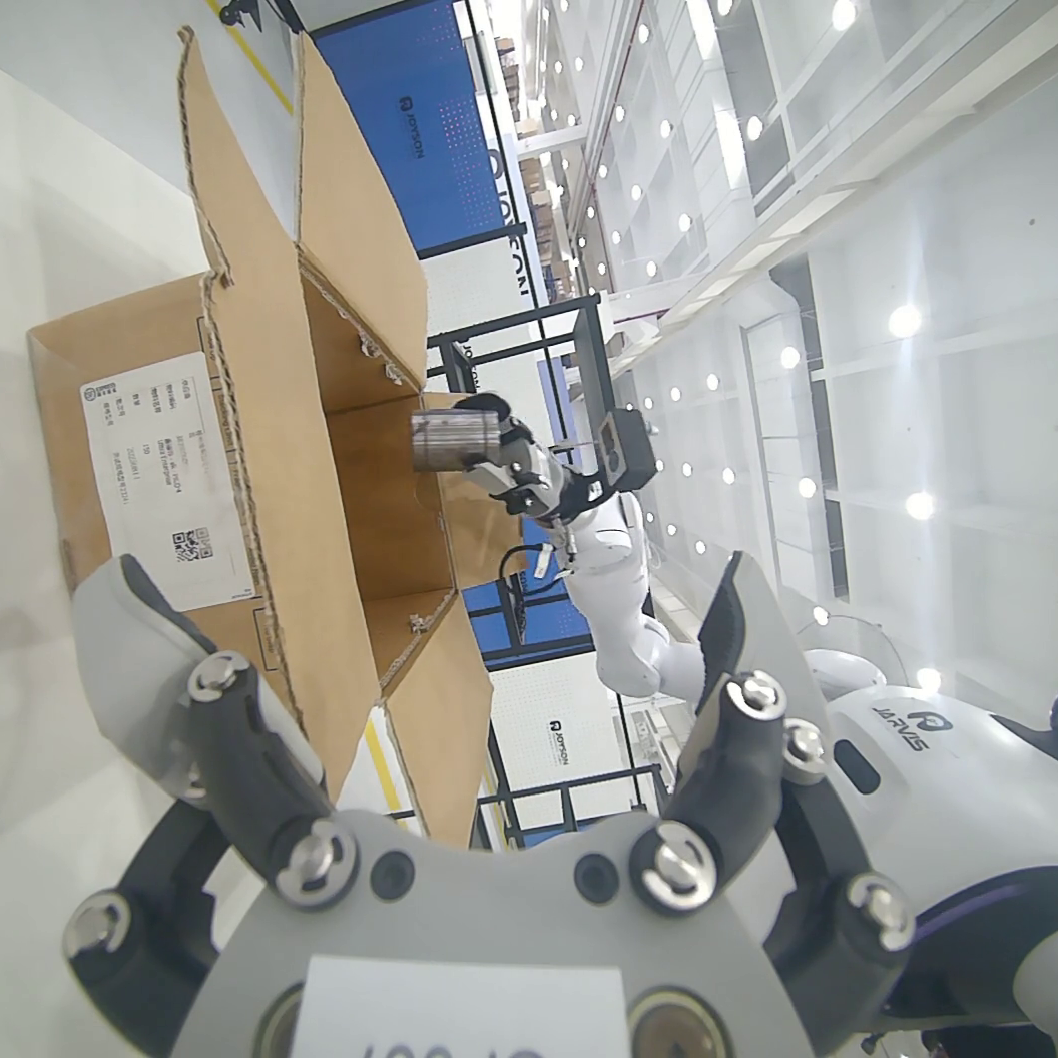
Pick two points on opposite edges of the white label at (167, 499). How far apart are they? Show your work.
Actual span ≈ 12.8 cm
Opposite edges: (140, 368), (191, 610)
Apparent span = √((191 - 140)² + (610 - 368)²) = 247 px
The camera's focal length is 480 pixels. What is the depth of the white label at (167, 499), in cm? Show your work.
Depth = focal length × actual span / apparent span = 480 × 12.8 / 247 = 24.9 cm
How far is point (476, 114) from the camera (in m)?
2.837
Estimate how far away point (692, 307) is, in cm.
549.8
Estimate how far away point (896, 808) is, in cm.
37.7
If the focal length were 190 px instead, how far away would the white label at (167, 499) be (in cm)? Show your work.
Depth = focal length × actual span / apparent span = 190 × 12.8 / 247 = 9.8 cm
